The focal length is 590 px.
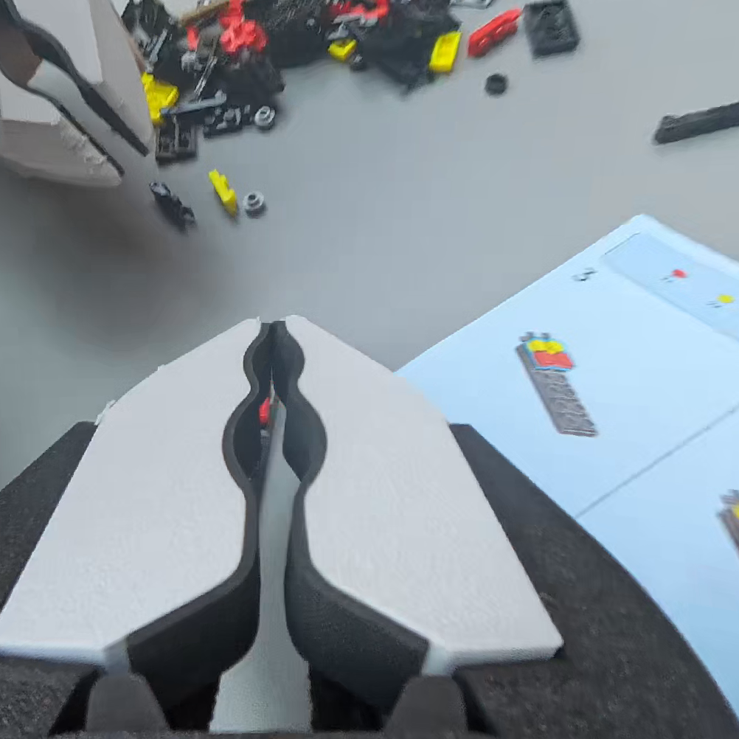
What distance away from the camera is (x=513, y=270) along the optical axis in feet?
0.66

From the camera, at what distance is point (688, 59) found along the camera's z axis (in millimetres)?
231

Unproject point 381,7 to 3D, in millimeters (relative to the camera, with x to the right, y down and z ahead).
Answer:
(2, -147, 246)

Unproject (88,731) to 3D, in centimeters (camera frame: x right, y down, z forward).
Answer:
(-2.7, 3.5, 5.4)

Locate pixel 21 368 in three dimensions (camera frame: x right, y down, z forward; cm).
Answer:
(-12.6, -0.1, 19.7)

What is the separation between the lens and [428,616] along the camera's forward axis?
6.8 centimetres

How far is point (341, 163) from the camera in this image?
0.23 meters

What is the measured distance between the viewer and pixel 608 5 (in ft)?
0.80

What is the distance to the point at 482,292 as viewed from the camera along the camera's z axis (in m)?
0.20

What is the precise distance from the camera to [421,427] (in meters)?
0.10

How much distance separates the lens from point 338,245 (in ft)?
0.69

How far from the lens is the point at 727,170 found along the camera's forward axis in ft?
0.69

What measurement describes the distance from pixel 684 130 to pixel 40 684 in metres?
0.23
